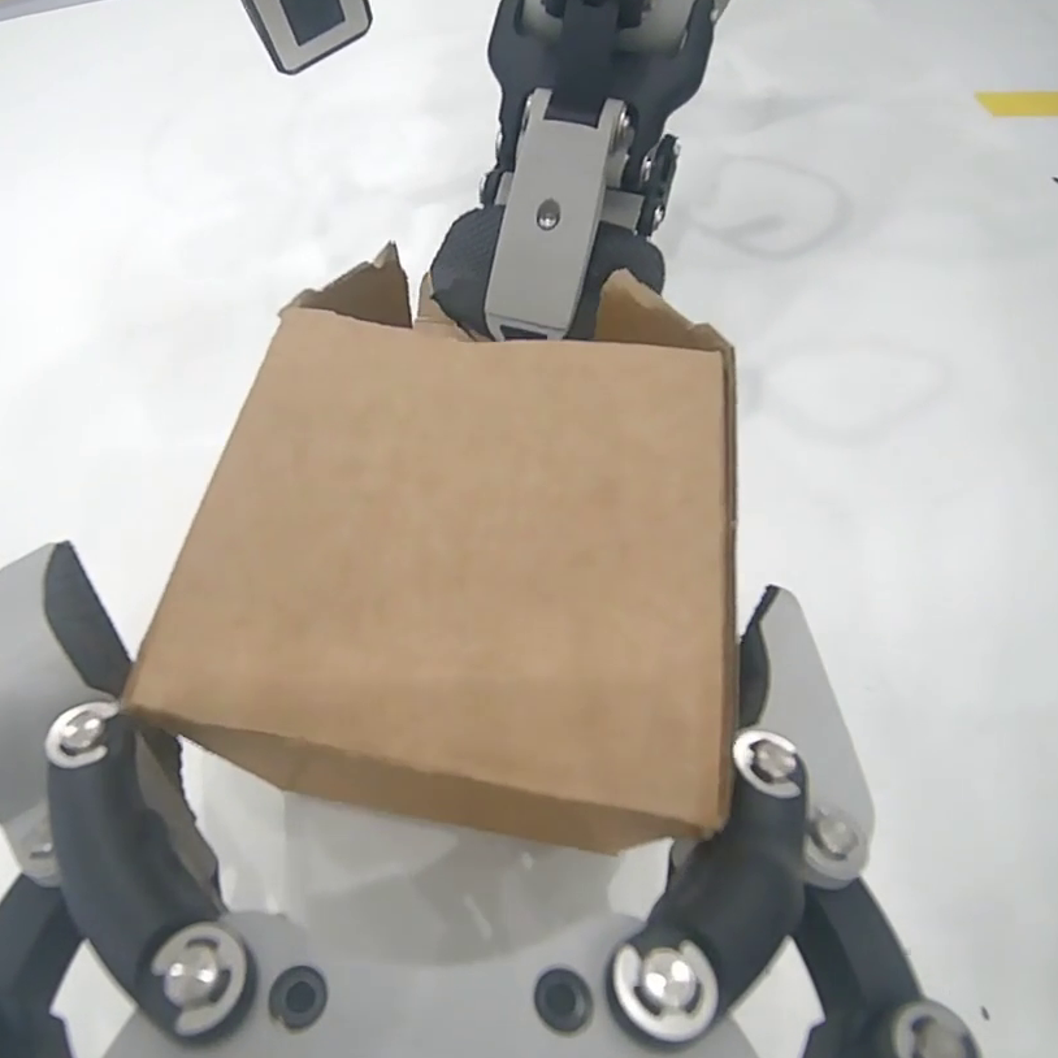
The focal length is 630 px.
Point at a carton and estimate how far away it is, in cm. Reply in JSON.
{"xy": [450, 537], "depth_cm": 9.6}
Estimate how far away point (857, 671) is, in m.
0.157
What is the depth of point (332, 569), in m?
0.094
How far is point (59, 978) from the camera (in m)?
0.075
